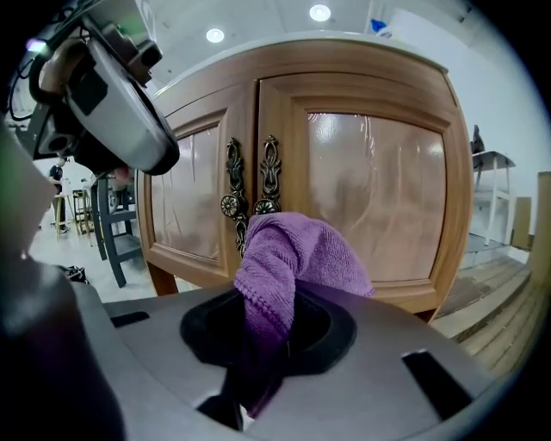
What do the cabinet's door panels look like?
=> They are glossy and pinkish-beige, with wrinkles like those in plastic film.
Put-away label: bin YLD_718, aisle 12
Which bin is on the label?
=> Bin YLD_718
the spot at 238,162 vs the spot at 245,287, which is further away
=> The spot at 238,162
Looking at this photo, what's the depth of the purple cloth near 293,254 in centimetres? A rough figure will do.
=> About 9 cm
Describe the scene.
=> A gripper holds a soft piece of fabric in front of a wooden cabinet with two doors. Part of a robot or other equipment is visible at the upper left. The room behind has white walls, ceiling lights, and some stools and tables.
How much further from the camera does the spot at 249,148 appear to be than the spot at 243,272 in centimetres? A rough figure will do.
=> About 4 cm
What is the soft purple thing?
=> Cloth
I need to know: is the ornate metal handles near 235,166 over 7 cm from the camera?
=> Yes
